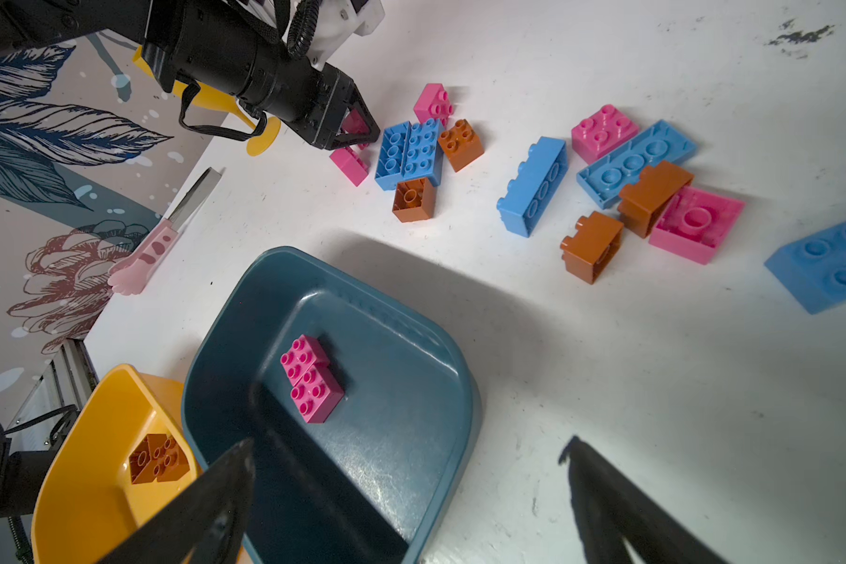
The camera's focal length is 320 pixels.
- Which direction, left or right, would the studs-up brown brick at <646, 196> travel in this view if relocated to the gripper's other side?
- Left.
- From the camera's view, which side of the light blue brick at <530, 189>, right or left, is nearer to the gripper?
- Left.
